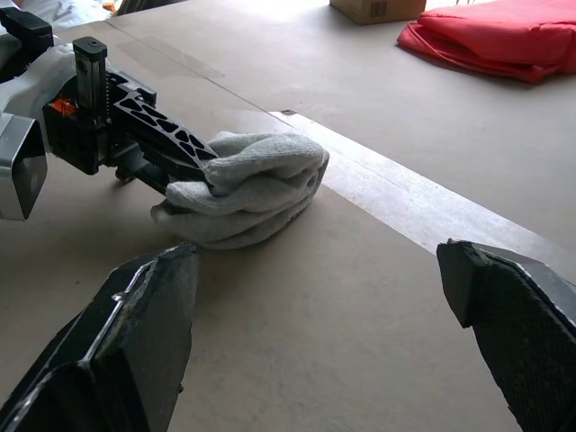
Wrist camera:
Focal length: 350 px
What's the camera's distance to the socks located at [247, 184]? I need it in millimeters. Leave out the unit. 192
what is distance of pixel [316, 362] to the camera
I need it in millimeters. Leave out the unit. 156
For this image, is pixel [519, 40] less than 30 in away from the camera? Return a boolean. True
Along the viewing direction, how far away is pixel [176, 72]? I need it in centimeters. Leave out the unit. 37.7
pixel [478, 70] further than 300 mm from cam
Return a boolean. True
